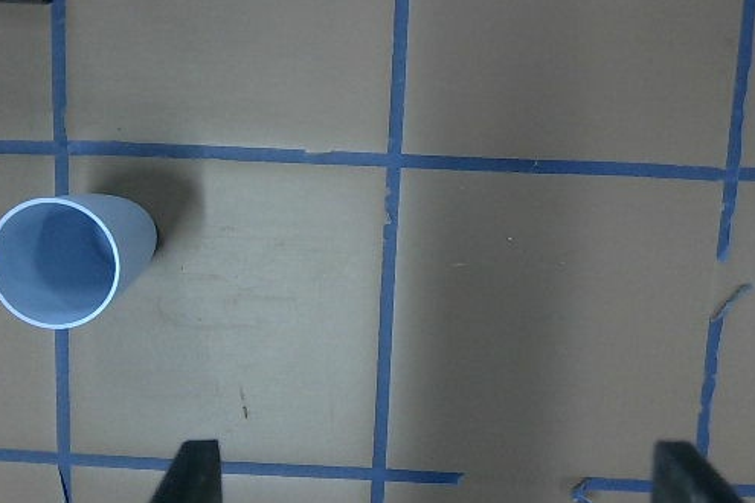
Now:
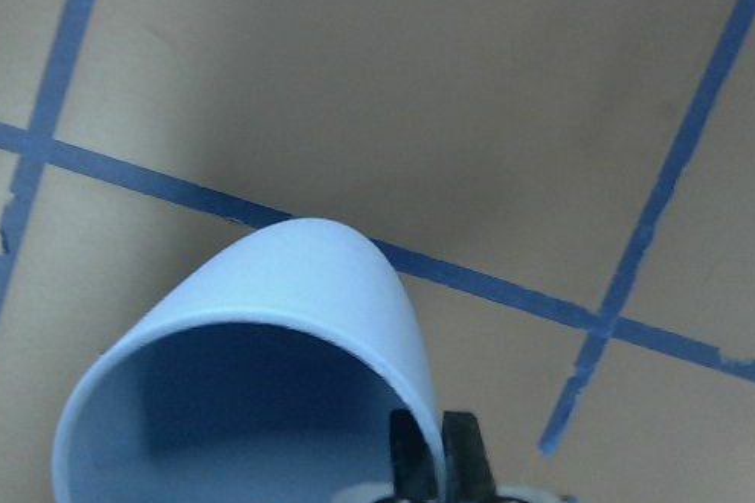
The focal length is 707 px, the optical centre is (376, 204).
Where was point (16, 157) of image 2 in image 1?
[385, 169]
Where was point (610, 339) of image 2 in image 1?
[739, 181]
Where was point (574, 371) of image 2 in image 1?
[723, 206]
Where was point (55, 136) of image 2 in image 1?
[402, 152]
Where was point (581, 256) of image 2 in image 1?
[706, 138]
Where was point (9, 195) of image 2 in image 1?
[387, 190]
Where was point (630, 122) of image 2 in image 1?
[710, 54]
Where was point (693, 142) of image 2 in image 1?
[750, 54]
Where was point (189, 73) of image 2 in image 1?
[463, 100]
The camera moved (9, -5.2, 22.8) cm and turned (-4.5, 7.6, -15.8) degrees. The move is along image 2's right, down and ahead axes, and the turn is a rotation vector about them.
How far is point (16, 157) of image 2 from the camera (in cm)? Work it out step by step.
Match in image 1: (385, 169)
Lens distortion: small
With the camera's turn undone = (385, 169) rotated by (4.5, -7.6, 15.8) degrees = (309, 104)
Shift in x = 309 - 16 = 293 px
Pixels from centre = 309 - 376 = -67 px
Depth = (focal length · move right - pixels from centre · move ahead) / shift = (707 · 9 - (-67) · 22.8) / 293 = (6363 - (-1527.6)) / 293 = 7890.6 / 293 = 26.9 cm
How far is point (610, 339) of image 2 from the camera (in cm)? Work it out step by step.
Match in image 1: (739, 181)
Lens distortion: small
With the camera's turn undone = (739, 181) rotated by (4.5, -7.6, 15.8) degrees = (629, 211)
Shift in y = 211 - 339 = -128 px
Pixels from centre = 211 - 204 = 7 px
Depth = (focal length · move down - pixels from centre · move ahead) / shift = (707 · (-5.2) - 7 · 22.8) / (-128) = (-3676.4 - 159.6) / (-128) = -3836 / (-128) = 30.0 cm
